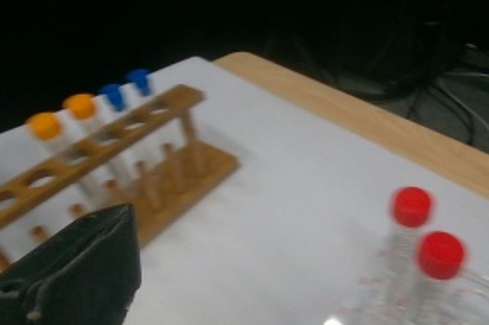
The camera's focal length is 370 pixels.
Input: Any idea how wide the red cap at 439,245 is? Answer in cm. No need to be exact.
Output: 2 centimetres.
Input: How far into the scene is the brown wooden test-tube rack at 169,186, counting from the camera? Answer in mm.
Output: 371 millimetres.
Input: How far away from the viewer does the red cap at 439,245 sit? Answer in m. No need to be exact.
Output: 0.17 metres.
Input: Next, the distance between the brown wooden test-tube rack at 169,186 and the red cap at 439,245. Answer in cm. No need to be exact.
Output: 28 centimetres.
